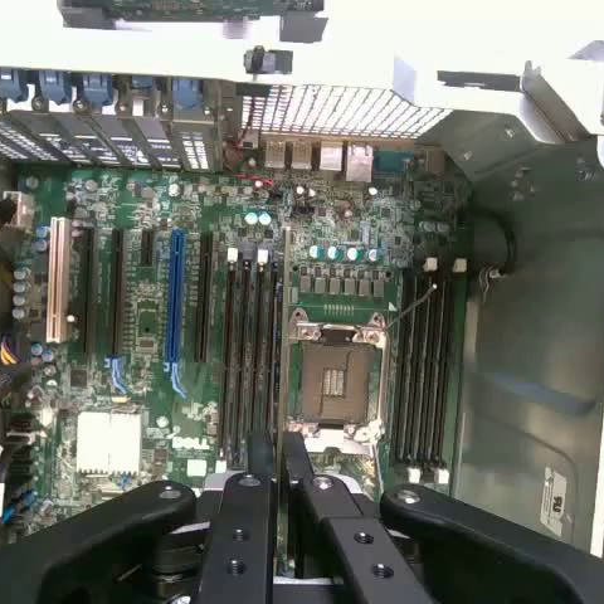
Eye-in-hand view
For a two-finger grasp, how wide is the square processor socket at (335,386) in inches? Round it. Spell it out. Two inches.
